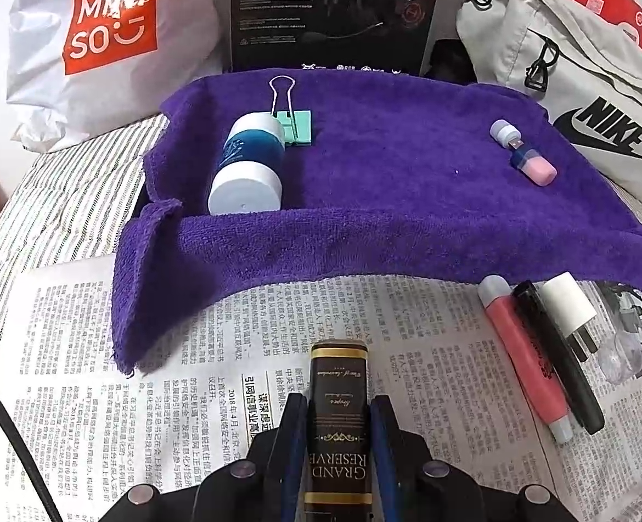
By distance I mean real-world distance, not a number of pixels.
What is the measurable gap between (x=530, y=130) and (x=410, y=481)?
34.5 cm

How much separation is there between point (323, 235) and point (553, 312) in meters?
0.117

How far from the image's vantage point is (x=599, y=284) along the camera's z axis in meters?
0.175

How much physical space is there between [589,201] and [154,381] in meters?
0.331

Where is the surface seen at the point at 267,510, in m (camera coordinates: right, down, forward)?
(-0.013, 0.055, 0.060)

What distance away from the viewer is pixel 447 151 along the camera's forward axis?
24.8 cm

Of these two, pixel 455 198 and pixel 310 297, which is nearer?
pixel 310 297

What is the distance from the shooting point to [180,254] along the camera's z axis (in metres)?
0.126

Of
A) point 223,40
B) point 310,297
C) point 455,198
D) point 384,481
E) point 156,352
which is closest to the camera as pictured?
point 384,481

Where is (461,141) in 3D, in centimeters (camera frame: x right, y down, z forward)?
(11.8, -10.8, 26.3)

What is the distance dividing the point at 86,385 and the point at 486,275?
0.202 m

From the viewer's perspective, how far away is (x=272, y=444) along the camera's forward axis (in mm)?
85

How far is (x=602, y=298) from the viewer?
0.548 ft

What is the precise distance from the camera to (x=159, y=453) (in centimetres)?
10.3

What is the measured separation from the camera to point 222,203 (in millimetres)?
156

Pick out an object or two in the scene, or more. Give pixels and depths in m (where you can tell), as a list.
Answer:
- blue-and-white bottle [249, 164]: 0.157 m
- red tube [527, 356]: 0.126 m
- black pen-like stick [559, 356]: 0.117 m
- white plug adapter [570, 304]: 0.131 m
- purple towel [398, 202]
- newspaper [121, 382]: 0.120 m

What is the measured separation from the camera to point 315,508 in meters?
0.089

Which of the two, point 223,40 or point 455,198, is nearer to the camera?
point 455,198
